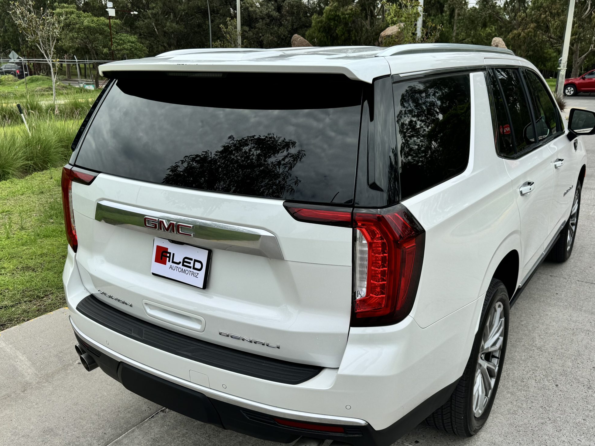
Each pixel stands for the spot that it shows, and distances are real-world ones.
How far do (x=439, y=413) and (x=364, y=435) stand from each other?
2.68ft

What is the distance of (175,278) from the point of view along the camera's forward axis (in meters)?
2.18

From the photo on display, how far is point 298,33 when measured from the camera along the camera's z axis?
48.3 meters

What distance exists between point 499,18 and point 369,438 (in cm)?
4485

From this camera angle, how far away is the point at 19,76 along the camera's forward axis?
41099 mm

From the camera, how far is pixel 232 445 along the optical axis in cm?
275

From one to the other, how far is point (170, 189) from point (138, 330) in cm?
64

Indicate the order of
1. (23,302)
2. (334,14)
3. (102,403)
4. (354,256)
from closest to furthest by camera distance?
(354,256) → (102,403) → (23,302) → (334,14)

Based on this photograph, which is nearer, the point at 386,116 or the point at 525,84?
the point at 386,116

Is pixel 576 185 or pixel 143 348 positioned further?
pixel 576 185

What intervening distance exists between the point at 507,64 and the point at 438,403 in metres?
2.09

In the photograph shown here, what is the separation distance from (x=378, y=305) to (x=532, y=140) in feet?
7.01

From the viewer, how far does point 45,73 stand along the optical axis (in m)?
49.5

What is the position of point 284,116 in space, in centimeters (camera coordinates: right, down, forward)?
(-5, -40, 204)

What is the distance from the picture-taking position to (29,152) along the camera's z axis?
9.55 meters

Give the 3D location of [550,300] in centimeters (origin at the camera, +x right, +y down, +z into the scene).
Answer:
(204, 62, 438)

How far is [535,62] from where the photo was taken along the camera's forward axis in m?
41.2

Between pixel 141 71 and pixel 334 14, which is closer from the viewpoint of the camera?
pixel 141 71

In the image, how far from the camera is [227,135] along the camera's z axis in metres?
2.12

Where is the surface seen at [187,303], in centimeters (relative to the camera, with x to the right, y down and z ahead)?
(-43, 32, 215)

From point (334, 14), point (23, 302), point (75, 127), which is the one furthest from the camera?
point (334, 14)

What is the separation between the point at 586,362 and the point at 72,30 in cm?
4464

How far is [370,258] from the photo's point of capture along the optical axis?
1833mm
